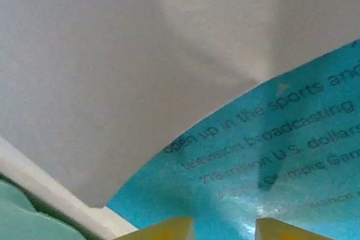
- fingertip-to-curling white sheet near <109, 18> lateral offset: 0.02 metres to the left
